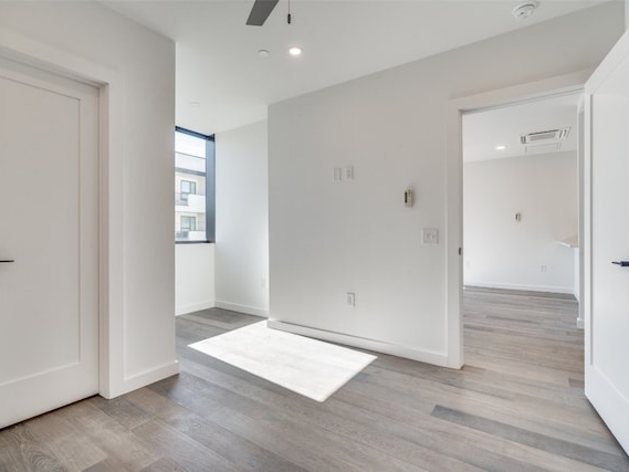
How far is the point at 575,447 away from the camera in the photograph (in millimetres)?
1744

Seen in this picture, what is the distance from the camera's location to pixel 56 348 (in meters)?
2.12

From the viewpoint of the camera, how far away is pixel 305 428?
6.33ft

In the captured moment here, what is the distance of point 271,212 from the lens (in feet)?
12.7

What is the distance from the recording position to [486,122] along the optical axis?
4.41 m

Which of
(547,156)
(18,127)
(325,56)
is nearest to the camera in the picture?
(18,127)

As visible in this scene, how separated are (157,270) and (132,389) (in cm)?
84

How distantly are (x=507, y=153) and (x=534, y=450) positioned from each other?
5.69 meters

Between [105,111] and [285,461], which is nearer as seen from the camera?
[285,461]

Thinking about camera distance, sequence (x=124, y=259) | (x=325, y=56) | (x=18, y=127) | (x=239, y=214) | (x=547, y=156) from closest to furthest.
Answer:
(x=18, y=127)
(x=124, y=259)
(x=325, y=56)
(x=239, y=214)
(x=547, y=156)

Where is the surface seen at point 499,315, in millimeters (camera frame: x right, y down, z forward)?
(2473, 1065, 4515)

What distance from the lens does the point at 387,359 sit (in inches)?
116

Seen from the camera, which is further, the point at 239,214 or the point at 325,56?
the point at 239,214

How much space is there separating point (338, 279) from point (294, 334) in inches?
32.5

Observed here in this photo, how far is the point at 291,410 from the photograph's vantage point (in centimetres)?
212

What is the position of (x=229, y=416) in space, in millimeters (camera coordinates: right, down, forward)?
(-517, 1096, 2054)

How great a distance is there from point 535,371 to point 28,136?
3.89 meters

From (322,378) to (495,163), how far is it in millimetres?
5952

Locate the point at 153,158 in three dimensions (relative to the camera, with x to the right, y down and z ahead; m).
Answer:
(-1.19, -0.57, 2.50)

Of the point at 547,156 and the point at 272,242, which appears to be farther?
the point at 547,156

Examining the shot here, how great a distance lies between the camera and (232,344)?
3357 mm

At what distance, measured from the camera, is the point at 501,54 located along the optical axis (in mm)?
2533

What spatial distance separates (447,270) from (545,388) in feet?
3.43
